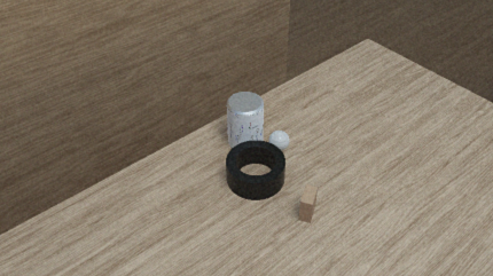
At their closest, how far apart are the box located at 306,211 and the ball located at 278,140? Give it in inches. approximately 5.1 inches
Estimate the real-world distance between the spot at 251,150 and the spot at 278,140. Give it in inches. approximately 2.4 inches
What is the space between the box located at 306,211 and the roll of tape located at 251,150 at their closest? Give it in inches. approximately 2.1 inches
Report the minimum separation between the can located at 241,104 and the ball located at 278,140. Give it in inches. approximately 0.6 inches
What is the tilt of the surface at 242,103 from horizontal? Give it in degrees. approximately 0 degrees
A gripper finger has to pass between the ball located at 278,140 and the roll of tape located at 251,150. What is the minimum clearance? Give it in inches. approximately 0.7 inches
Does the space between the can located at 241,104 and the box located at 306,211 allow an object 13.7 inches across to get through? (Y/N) N
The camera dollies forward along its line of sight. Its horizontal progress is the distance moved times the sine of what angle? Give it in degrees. approximately 47 degrees
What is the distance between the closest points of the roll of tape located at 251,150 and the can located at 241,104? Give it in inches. approximately 0.4 inches
